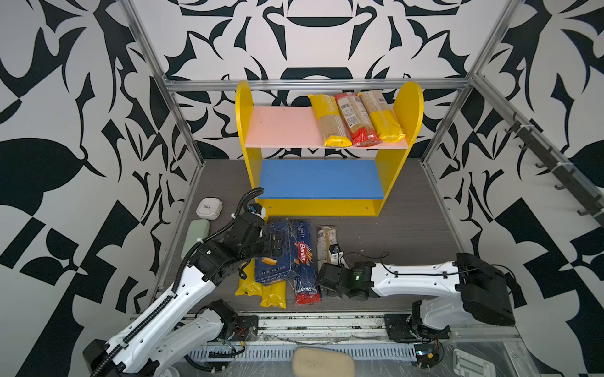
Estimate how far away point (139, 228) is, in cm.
81.9
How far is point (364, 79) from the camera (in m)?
0.954
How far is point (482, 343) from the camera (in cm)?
73.1
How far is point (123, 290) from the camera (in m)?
0.738
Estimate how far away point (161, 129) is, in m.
0.953
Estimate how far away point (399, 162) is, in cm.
76.4
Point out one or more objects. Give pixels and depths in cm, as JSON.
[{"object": "red end spaghetti bag", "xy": [357, 120], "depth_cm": 72.9}, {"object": "blue Barilla pasta box", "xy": [278, 269], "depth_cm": 77.0}, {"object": "yellow end spaghetti bag", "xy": [388, 126], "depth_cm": 71.9}, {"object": "white round device", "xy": [208, 208], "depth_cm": 100.1}, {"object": "white plastic clip", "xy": [465, 364], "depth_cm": 67.7}]
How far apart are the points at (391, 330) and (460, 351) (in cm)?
19.9
